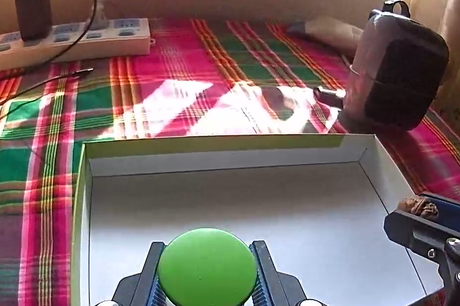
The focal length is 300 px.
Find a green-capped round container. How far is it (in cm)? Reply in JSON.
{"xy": [206, 270], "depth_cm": 9.6}
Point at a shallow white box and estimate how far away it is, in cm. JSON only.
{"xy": [232, 154], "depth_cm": 22.3}
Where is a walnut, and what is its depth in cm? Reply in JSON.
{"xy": [418, 206], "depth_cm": 14.1}
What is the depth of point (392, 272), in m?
0.19
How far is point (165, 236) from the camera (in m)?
0.19
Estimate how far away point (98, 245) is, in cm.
17.8
